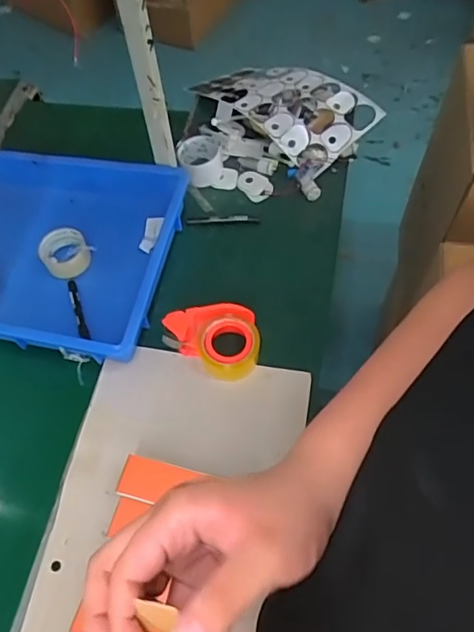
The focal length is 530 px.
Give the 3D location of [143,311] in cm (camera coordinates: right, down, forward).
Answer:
(-15.0, -0.6, 83.4)

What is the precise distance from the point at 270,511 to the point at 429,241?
3.828 feet

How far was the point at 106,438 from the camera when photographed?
0.784 meters

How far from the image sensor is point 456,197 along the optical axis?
1245mm

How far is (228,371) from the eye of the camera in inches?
32.00

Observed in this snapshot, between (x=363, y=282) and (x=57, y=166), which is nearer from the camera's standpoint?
(x=57, y=166)

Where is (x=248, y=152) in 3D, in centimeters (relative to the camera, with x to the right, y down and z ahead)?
(2.2, -32.9, 107.4)

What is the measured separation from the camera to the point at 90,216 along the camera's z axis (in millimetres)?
1055

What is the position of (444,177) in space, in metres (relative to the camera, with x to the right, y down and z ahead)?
(0.463, -0.309, 1.213)

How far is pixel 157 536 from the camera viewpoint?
0.890 feet

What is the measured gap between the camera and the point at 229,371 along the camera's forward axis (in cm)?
81.2

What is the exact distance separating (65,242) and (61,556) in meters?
0.550

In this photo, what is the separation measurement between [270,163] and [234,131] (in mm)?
114

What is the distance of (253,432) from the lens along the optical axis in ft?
2.464

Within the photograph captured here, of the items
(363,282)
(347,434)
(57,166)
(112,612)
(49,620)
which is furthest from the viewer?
(363,282)

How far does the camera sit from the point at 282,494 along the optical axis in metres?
0.282

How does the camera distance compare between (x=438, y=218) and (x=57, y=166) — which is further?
(x=438, y=218)

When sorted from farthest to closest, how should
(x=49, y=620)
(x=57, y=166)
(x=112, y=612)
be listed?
(x=57, y=166) → (x=49, y=620) → (x=112, y=612)

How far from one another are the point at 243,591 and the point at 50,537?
574 millimetres

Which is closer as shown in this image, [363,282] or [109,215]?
[109,215]

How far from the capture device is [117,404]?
0.805 metres

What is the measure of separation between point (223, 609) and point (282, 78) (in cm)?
107.0

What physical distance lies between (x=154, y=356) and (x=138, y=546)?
59.5 cm
